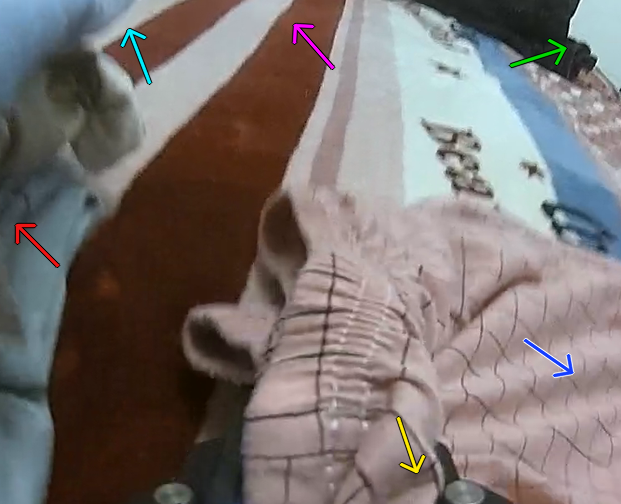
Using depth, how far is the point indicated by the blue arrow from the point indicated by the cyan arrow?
49.0 cm
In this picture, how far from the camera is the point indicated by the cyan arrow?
46.6 cm
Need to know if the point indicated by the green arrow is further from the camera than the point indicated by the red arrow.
yes
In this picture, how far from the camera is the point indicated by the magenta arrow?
57.9 cm
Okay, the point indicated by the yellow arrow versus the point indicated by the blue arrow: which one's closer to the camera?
the point indicated by the yellow arrow
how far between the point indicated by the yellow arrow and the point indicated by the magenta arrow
58.5 cm
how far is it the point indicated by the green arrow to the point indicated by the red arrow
86.5 cm
